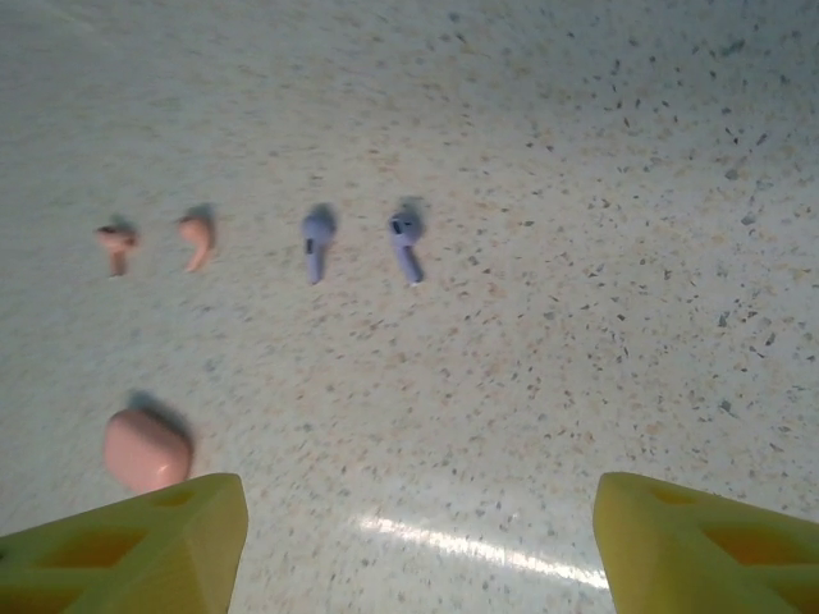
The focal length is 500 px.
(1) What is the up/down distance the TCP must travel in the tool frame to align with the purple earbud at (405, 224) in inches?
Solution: 0.4 inches up relative to the gripper axis.
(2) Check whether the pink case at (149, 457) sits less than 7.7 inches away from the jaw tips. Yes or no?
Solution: No
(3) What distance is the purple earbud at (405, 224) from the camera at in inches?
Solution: Its depth is about 8.6 inches.
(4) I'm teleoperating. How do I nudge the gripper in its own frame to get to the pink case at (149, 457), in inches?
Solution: Move the gripper 6.0 inches left, 5.1 inches down and 5.9 inches forward.
